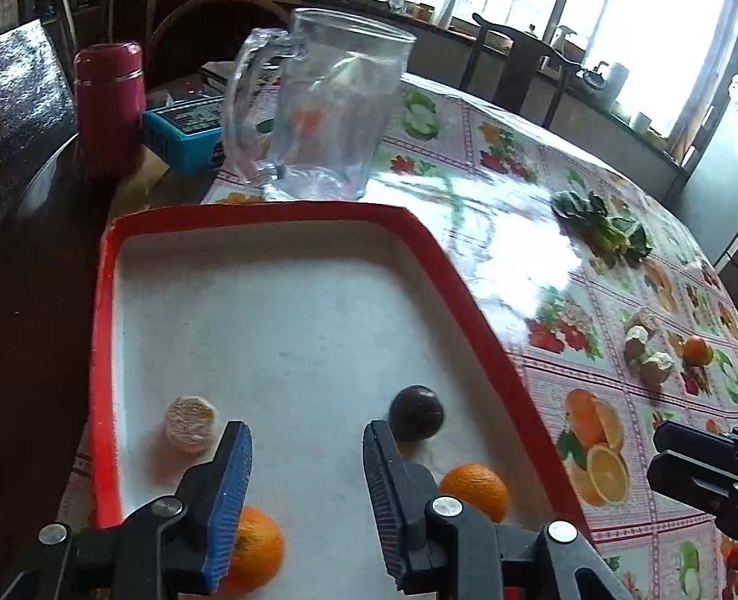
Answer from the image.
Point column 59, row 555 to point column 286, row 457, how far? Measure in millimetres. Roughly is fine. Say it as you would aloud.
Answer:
one hundred twenty-three millimetres
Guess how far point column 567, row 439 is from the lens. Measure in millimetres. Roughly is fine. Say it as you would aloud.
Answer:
two hundred twenty-four millimetres
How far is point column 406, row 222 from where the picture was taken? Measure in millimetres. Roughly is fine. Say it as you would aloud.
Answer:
two hundred seventy-seven millimetres
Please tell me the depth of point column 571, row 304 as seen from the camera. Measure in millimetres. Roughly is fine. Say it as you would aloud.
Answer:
three hundred twenty-six millimetres
